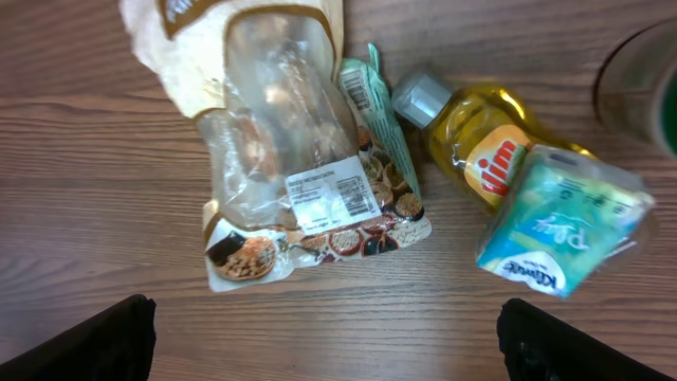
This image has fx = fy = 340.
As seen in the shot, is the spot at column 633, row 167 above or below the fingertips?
Above.

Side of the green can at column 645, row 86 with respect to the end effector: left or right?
right

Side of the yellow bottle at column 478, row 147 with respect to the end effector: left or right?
right

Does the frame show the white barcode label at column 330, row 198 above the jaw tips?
Yes.

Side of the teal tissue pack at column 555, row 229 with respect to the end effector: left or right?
right

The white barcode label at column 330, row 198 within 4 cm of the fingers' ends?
No.

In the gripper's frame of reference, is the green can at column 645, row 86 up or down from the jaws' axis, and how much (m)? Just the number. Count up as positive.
0.049

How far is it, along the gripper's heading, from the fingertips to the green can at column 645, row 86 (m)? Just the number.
0.094

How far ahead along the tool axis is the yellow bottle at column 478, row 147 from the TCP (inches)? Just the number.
4.3

